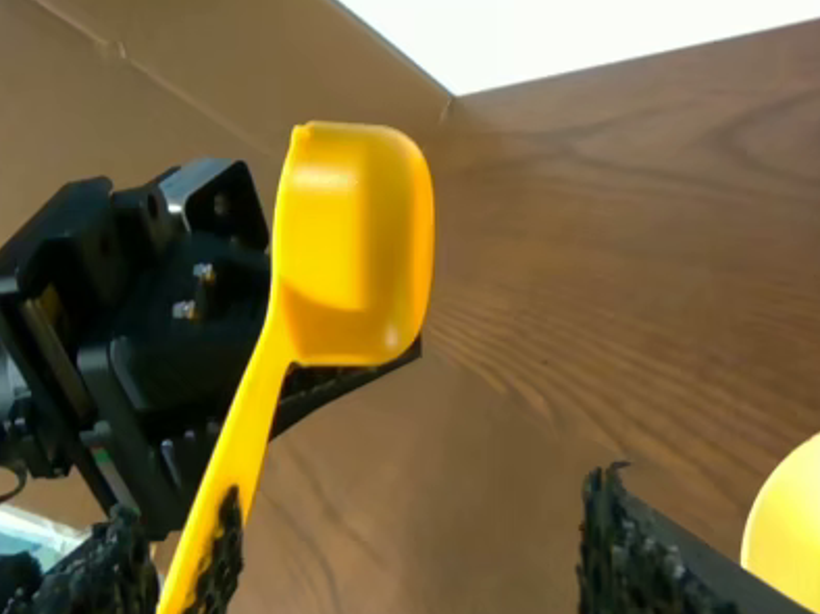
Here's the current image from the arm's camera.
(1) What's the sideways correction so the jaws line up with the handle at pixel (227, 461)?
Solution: left 1.8 cm
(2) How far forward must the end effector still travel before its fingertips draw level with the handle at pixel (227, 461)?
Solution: 1.5 cm
